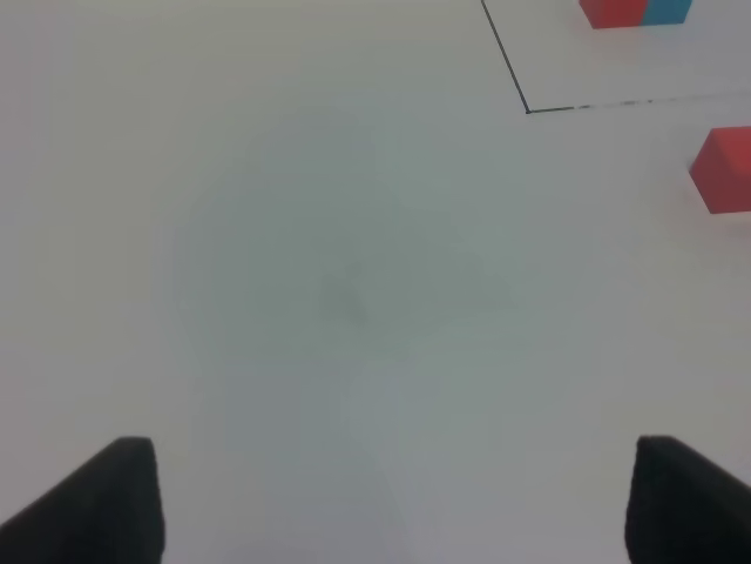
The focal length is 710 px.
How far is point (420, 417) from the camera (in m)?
0.368
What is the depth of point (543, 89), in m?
0.538
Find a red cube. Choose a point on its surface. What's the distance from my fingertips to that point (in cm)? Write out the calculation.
Where the fingertips would meet: at (401, 460), depth ≈ 12.4 cm
Red cube: at (724, 170), depth ≈ 45.5 cm
Forward = object depth - fingertip depth = 45.5 - 12.4 = 33.1 cm
Right of the fingertips ≈ 21.3 cm
Down from the fingertips ≈ -10.3 cm
Distance = √(forward² + right² + down²) = √(33.1² + 21.3² + (-10.3)²) = 40.7 cm
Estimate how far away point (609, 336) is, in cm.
40.6
